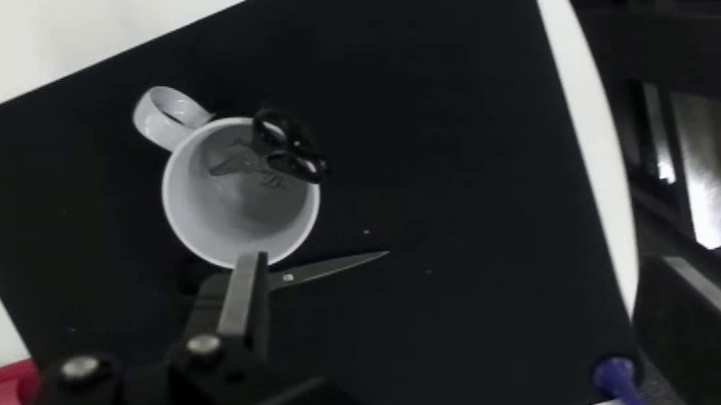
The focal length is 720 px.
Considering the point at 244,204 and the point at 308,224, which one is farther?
the point at 244,204

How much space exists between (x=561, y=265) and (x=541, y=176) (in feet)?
0.220

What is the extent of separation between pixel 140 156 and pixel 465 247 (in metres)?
0.237

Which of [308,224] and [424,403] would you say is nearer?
[308,224]

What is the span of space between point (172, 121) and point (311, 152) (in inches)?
3.45

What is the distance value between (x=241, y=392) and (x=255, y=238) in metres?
0.329

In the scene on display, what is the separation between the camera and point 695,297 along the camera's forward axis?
146mm

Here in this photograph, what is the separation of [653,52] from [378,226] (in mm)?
479

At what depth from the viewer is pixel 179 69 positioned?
478 mm

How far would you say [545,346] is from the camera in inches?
20.98

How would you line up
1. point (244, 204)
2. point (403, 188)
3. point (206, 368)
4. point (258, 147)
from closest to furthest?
1. point (206, 368)
2. point (258, 147)
3. point (244, 204)
4. point (403, 188)

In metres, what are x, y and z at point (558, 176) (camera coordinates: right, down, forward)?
(0.134, -0.018, 0.496)

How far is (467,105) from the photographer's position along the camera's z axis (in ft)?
1.584

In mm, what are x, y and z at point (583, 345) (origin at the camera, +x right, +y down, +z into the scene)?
(161, 104, 532)

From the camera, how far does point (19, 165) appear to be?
49.9 cm

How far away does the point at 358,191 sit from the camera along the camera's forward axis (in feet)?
1.644

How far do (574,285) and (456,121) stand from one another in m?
0.147

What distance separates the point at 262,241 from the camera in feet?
1.394

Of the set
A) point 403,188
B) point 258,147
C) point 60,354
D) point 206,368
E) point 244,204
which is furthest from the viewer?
point 60,354

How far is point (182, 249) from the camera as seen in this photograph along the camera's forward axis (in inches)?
20.25

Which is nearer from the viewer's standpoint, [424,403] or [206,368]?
[206,368]

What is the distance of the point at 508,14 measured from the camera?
0.464 metres

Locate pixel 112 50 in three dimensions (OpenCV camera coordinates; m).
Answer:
(-0.167, -0.102, 0.476)
